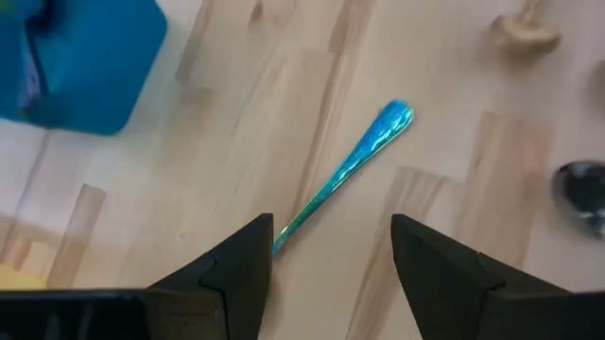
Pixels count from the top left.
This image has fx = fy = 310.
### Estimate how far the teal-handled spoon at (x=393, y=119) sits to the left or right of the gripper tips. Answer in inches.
right: 1.9

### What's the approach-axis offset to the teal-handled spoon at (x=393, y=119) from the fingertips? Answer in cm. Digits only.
10.5

